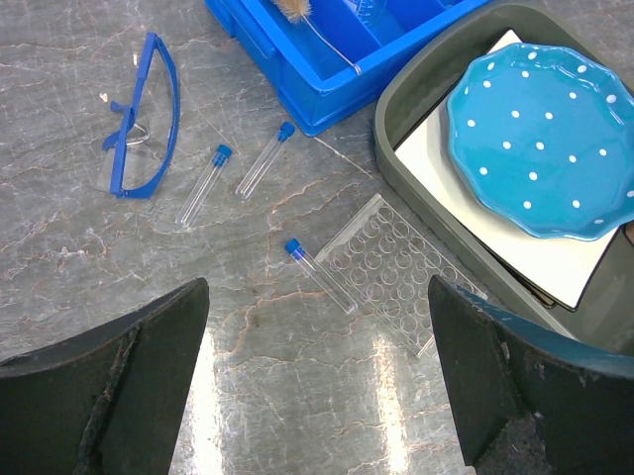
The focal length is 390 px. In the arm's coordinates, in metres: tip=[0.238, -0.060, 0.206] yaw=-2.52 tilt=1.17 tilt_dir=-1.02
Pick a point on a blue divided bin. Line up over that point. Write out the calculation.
Blue divided bin: at (320, 89)
Where the gripper would land: (287, 323)
Gap right in the image ≈ 0.016 m
Gap up in the image ≈ 0.170 m
Image right, in the arm's axes = (cos(yaw), sin(yaw)) = (cos(-2.52), sin(-2.52)) = (-0.813, -0.582)
Image up, in the arm's axes = (-sin(yaw), cos(yaw)) = (0.582, -0.813)
Move = gap right * image right + gap up * image up = 0.016 * (-0.813, -0.582) + 0.170 * (0.582, -0.813) = (0.086, -0.148) m
New position = tip + move = (0.238, -0.060) + (0.086, -0.148) = (0.324, -0.208) m
Length of the move = sqrt(0.086^2 + (-0.148)^2) = 0.171 m
Already lined up (within 0.02 m)? 0.171 >= 0.02, so no
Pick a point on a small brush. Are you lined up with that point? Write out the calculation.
Small brush: at (293, 15)
Where the gripper would land: (287, 323)
Gap right in the image ≈ -0.003 m
Gap up in the image ≈ 0.280 m
Image right, in the arm's axes = (cos(yaw), sin(yaw)) = (cos(-2.52), sin(-2.52)) = (-0.813, -0.582)
Image up, in the arm's axes = (-sin(yaw), cos(yaw)) = (0.582, -0.813)
Move = gap right * image right + gap up * image up = -0.003 * (-0.813, -0.582) + 0.280 * (0.582, -0.813) = (0.165, -0.226) m
New position = tip + move = (0.238, -0.060) + (0.165, -0.226) = (0.403, -0.286) m
Length of the move = sqrt(0.165^2 + (-0.226)^2) = 0.280 m
Lined up (within 0.02 m)? 0.280 >= 0.02, so no
